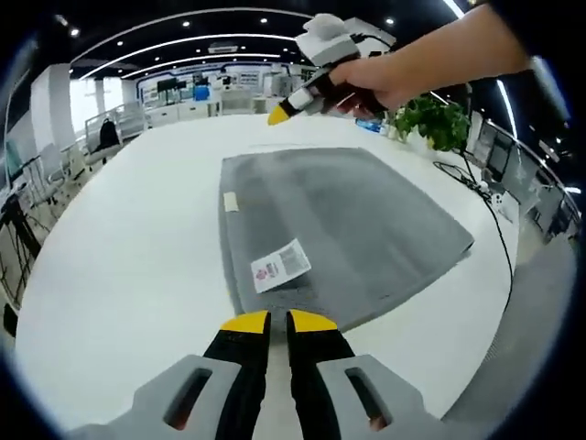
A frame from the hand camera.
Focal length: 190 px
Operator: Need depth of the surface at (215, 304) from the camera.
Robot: 14 cm
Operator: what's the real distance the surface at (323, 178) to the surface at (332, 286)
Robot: 21 cm
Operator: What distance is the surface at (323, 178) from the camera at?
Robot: 33 cm
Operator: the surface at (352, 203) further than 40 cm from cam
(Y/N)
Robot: N
